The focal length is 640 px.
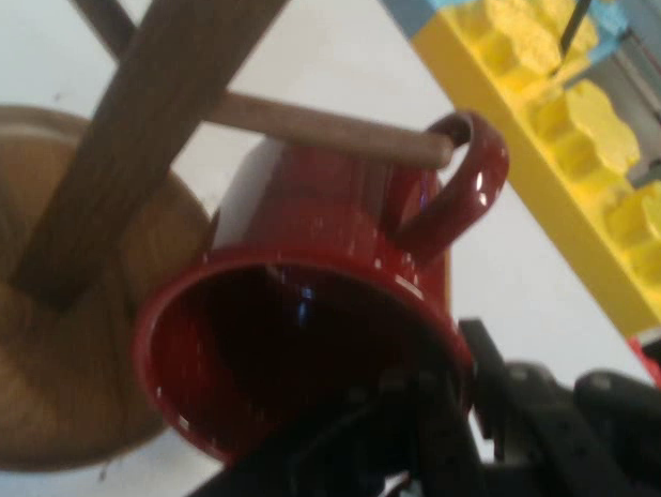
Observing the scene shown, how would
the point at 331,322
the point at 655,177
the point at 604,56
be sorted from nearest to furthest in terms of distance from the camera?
1. the point at 331,322
2. the point at 604,56
3. the point at 655,177

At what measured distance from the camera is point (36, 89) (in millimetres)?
296

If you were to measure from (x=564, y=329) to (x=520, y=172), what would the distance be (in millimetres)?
371

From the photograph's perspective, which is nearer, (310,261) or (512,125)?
(310,261)

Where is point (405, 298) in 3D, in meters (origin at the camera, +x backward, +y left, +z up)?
(-0.147, -0.017, -0.011)

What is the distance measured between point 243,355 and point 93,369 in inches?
2.83

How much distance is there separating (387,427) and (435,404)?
0.02 metres

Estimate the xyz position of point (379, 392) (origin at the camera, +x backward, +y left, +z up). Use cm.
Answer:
(-13.7, -1.0, -3.0)

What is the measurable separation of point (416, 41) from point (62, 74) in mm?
558

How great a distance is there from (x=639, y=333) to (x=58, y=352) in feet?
2.31

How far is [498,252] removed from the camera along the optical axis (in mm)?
439

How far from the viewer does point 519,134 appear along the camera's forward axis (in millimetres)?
758

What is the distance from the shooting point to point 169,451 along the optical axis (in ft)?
0.85

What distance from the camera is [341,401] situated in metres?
0.14

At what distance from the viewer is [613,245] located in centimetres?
75.4

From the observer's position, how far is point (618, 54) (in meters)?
2.42

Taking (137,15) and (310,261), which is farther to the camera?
(137,15)

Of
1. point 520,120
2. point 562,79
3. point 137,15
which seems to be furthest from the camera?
point 562,79

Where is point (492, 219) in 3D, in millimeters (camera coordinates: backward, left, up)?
(-452, -113, 21)

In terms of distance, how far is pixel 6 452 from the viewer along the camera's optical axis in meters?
0.22

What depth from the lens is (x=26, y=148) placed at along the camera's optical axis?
0.26 m

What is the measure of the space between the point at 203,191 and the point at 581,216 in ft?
1.81

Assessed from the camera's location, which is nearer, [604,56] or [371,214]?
[371,214]
